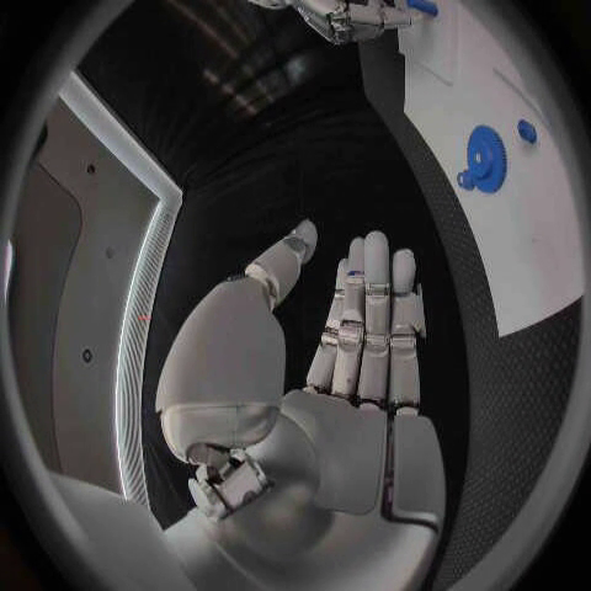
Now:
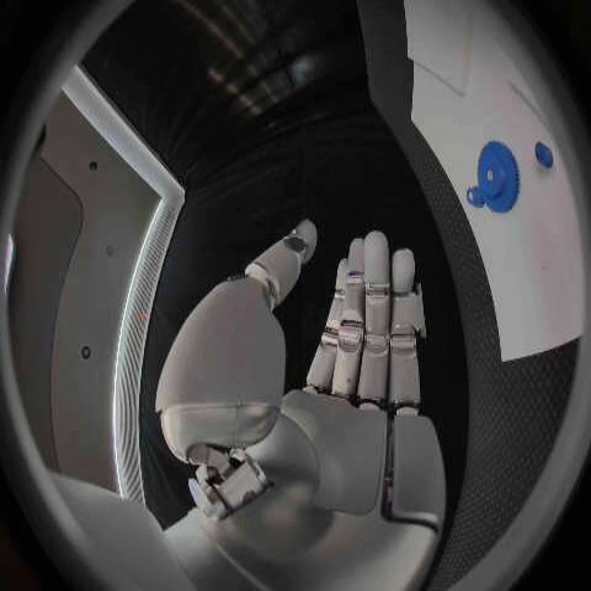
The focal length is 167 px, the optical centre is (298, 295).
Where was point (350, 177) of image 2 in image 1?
[346, 173]
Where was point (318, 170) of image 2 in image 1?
[315, 167]
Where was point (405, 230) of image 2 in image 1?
[403, 226]
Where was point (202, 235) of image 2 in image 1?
[201, 235]
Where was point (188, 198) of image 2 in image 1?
[187, 199]
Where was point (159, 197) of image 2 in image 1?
[157, 198]
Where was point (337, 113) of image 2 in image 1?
[334, 111]
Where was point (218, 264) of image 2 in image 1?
[217, 262]
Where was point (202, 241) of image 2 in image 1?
[201, 241]
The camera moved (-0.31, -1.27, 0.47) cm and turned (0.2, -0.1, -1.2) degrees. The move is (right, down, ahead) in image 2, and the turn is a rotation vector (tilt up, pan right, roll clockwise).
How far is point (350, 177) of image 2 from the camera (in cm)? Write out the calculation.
Same point in image 1: (346, 173)
Lens distortion: too large to triangulate
Estimated depth ≈ 64.5 cm
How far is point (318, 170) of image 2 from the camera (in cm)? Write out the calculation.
Same point in image 1: (315, 167)
Lens distortion: too large to triangulate
Estimated depth ≈ 72.7 cm
